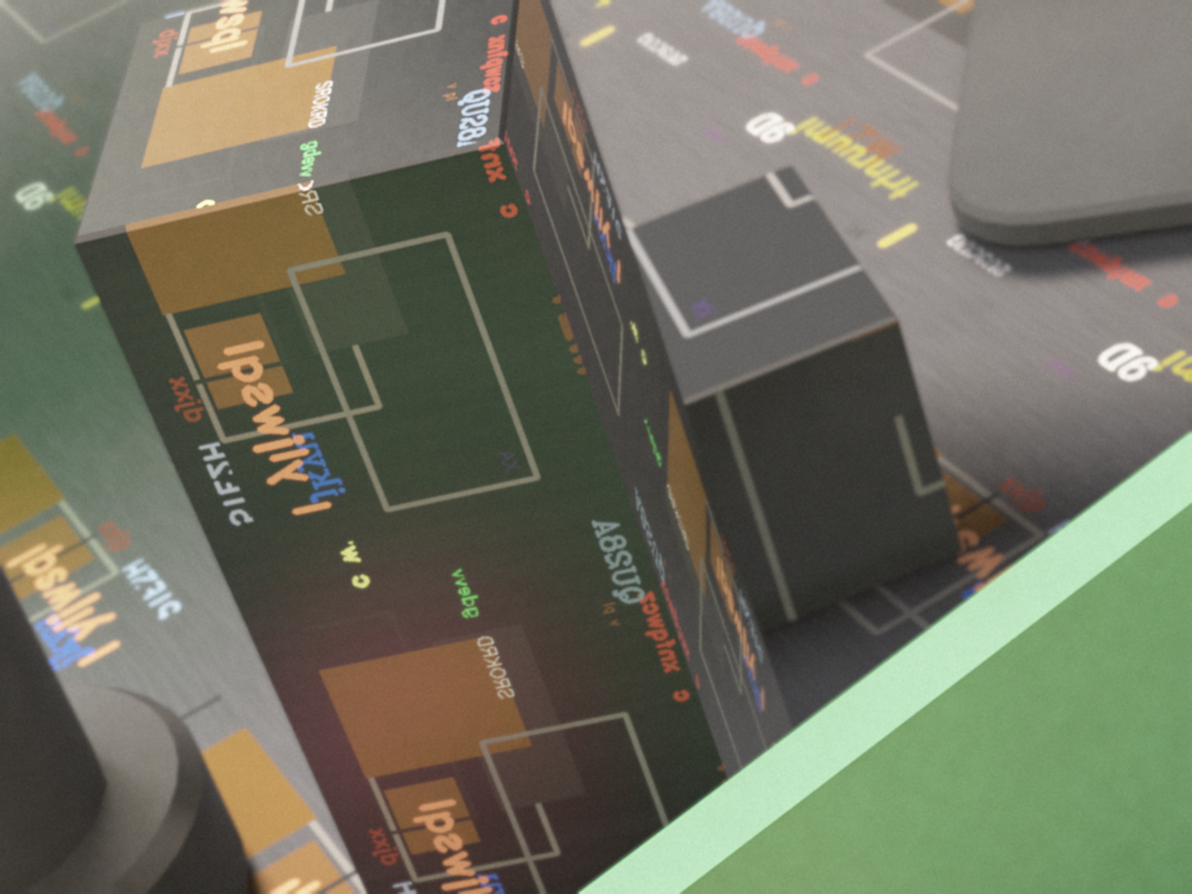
Guess how far the surface at 710,112 is from the lens. Report lengths in mm. Answer in JSON.
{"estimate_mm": 877}
Guess how far the surface at 718,120 is from the lens. Report lengths in mm. Answer in JSON.
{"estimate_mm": 873}
Guess how far the surface at 1059,848 is from the lens. Report lengths in mm. Answer in JSON.
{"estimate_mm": 505}
Guess how far the surface at 1038,527 is from the lens. Report lengths in mm. Answer in JSON.
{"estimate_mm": 696}
Guess how far the surface at 969,769 is from the lens. Report lengths in mm. Answer in JSON.
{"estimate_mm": 486}
Guess how far the surface at 158,709 is from the lens. Report lengths in mm. Answer in JSON.
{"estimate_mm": 675}
How far apart are the surface at 969,769 and the surface at 158,709 in real space, point to point? Report lengths in mm. Answer in JSON.
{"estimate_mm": 239}
The surface at 329,34: more than 210 millimeters from the lens or not? Answer in JSON.
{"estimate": true}
